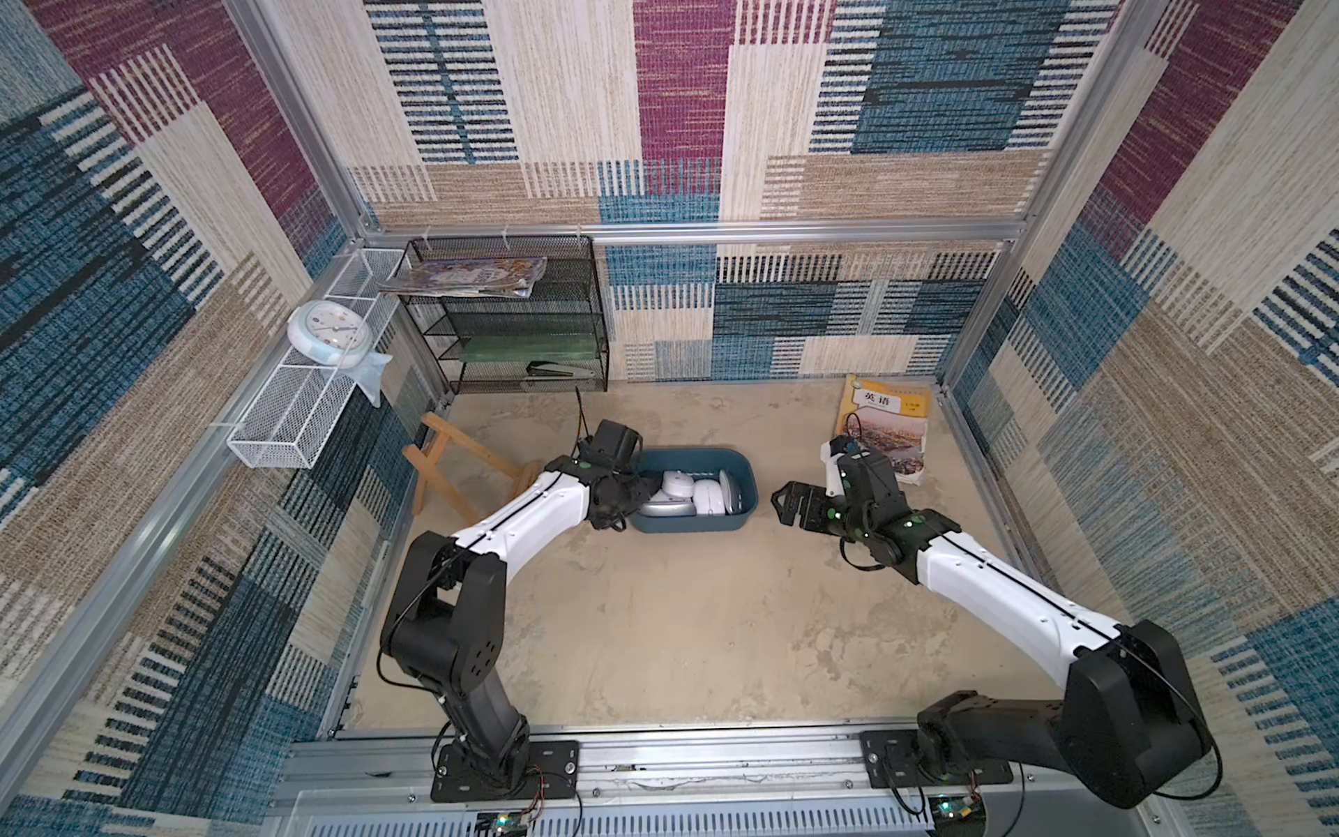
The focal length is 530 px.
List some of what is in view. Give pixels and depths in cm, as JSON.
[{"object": "black wire mesh shelf", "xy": [552, 339], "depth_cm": 113.8}, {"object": "white wire basket", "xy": [337, 330], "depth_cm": 76.7}, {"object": "white round clock", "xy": [331, 331], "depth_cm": 76.2}, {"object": "magazine on shelf top", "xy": [466, 273], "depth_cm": 91.8}]
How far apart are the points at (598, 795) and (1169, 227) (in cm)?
108.4
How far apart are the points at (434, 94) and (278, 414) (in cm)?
51.6
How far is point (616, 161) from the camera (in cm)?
86.8
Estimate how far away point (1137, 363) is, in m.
0.76
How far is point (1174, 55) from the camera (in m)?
0.69
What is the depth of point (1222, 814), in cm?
66.4
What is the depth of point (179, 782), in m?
0.60
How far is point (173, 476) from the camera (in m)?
0.59
